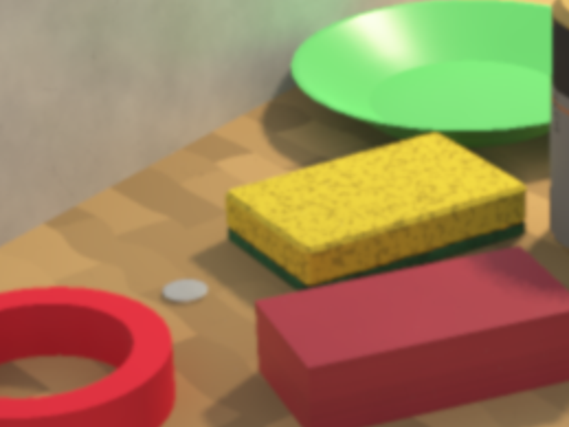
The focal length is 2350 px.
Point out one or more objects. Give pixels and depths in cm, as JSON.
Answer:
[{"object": "plate", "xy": [438, 69], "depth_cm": 120.3}]

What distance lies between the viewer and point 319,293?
0.92m

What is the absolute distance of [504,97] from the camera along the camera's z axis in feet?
3.83

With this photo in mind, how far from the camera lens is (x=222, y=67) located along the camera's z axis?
45.20 inches

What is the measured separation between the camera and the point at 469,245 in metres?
1.02

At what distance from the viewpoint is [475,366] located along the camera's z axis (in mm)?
897
